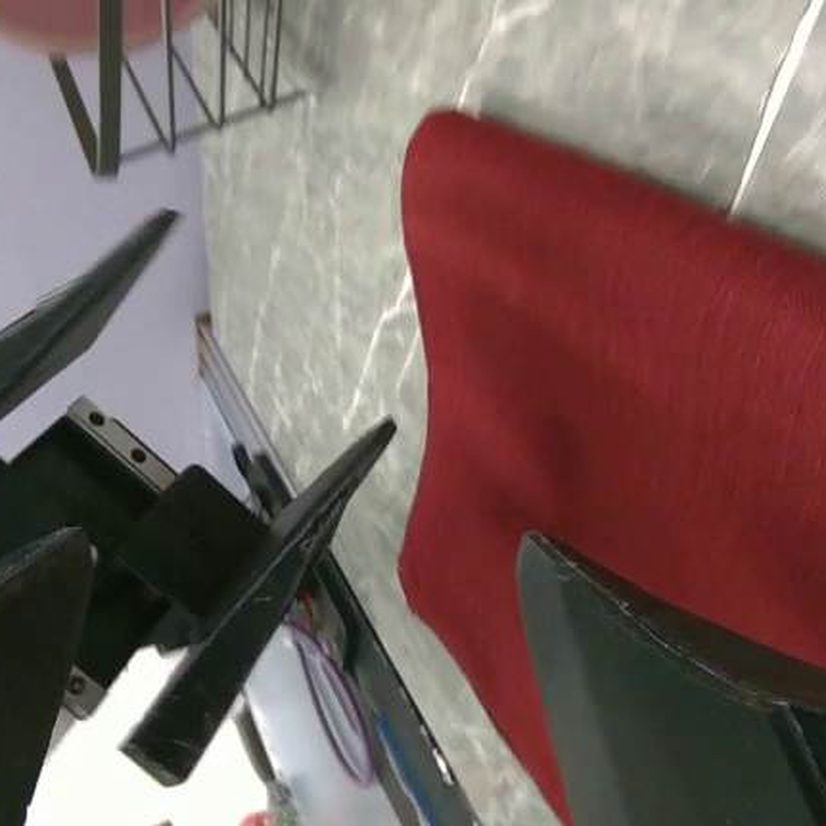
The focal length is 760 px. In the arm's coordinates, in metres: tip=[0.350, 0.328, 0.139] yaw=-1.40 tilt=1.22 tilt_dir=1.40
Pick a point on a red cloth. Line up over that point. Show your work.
Red cloth: at (667, 391)
Where the gripper would land: (737, 442)
Gap right in the picture ≈ -0.024 m
Gap up in the picture ≈ 0.002 m
Picture right, in the arm's axes = (cos(yaw), sin(yaw)) = (cos(-1.40), sin(-1.40)) = (0.170, -0.985)
Picture up, in the arm's axes = (-sin(yaw), cos(yaw)) = (0.985, 0.170)
Move = gap right · picture right + gap up · picture up = -0.024 · (0.170, -0.985) + 0.002 · (0.985, 0.170) = (-0.002, 0.024) m
New position = tip + move = (0.350, 0.328) + (-0.002, 0.024) = (0.348, 0.352) m
Distance to move = √((-0.002)² + 0.024²) = 0.024 m
Lined up before the move (within 0.02 m)? 0.024 ≥ 0.02, so no
